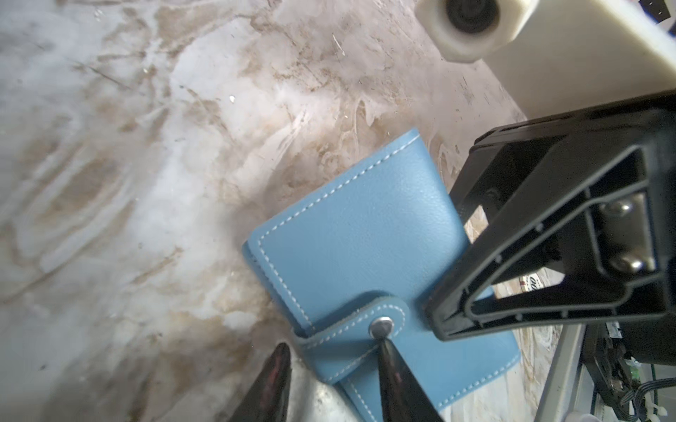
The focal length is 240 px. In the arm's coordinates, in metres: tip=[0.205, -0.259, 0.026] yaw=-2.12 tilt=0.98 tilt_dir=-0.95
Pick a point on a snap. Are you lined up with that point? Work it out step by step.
Snap: at (381, 326)
Spot straight below the gripper: (331, 359)
Offset right in the image ≈ 0.008 m
Offset up in the image ≈ 0.011 m
Image right, in the arm's axes = (cos(yaw), sin(yaw)) = (cos(-2.12), sin(-2.12)) = (-0.522, -0.853)
Image up, in the arm's axes = (-sin(yaw), cos(yaw)) = (0.853, -0.522)
Move = offset right · image right + offset up · image up = 0.008 · (-0.522, -0.853) + 0.011 · (0.853, -0.522) = (0.005, -0.013) m
New position = tip + move = (0.205, -0.259) + (0.005, -0.013) = (0.210, -0.272) m
Length of the move = √(0.005² + (-0.013)²) = 0.014 m
Lined up (within 0.02 m)? 0.014 < 0.02, so yes
